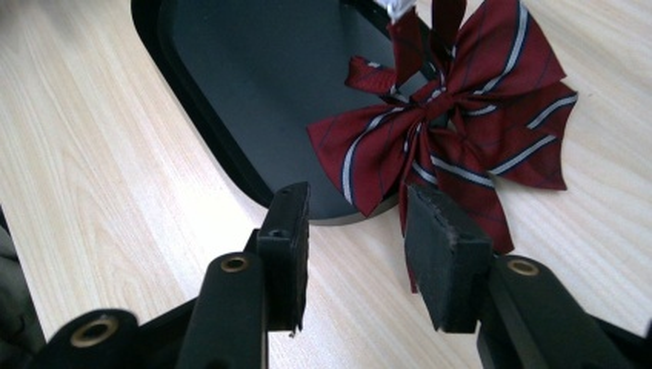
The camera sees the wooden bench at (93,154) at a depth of twenty-seven centimetres.
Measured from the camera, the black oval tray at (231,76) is twenty-six centimetres away.
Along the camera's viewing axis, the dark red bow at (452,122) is seventeen centimetres out.
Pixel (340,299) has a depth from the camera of twenty centimetres.
